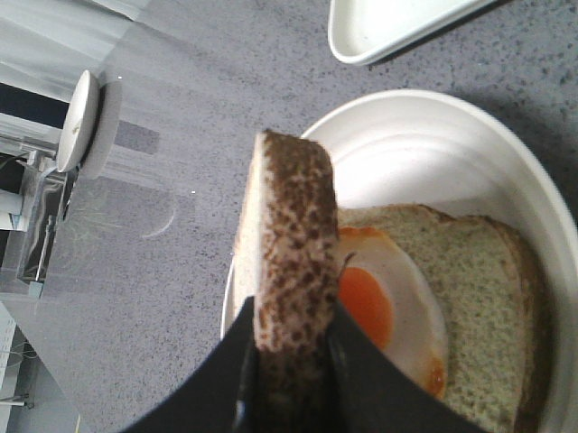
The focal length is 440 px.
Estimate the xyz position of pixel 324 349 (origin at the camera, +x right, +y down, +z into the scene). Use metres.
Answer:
(0.008, 0.028, 0.087)

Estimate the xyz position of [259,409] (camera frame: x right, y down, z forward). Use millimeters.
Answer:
(-5, 38, 83)

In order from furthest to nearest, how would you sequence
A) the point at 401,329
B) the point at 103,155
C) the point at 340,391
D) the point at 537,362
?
1. the point at 103,155
2. the point at 401,329
3. the point at 537,362
4. the point at 340,391

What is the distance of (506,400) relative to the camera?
13.8 cm

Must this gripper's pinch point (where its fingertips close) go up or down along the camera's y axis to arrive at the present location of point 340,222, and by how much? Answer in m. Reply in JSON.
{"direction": "up", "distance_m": 0.024}

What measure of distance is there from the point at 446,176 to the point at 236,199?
0.190m

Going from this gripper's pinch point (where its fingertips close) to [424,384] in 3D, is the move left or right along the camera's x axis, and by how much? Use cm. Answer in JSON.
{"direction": "right", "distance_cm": 4.5}

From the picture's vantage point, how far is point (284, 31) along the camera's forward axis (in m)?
0.352

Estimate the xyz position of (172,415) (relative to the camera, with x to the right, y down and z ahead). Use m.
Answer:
(-0.017, 0.031, 0.066)

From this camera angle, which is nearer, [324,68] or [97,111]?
[324,68]

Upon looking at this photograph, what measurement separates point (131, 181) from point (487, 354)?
0.540 metres

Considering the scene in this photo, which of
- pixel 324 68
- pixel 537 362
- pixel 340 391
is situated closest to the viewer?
pixel 340 391

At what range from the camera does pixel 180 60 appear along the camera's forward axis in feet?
1.811

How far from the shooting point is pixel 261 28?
385 mm

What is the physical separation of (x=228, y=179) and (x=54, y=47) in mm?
844

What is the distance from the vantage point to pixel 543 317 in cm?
13.7

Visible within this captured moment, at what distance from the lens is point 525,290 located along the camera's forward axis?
140mm

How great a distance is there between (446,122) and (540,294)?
0.246 feet

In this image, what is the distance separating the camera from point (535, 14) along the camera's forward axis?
7.17 inches

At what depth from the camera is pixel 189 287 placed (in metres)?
0.379

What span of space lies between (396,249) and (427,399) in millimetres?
109

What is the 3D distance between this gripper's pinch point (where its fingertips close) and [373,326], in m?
0.065

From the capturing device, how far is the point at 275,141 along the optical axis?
0.102 metres

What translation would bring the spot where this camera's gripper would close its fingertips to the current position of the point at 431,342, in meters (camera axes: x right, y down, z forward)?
(0.048, 0.016, 0.041)

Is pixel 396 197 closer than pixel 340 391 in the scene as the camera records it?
No

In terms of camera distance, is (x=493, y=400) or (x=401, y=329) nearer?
(x=493, y=400)
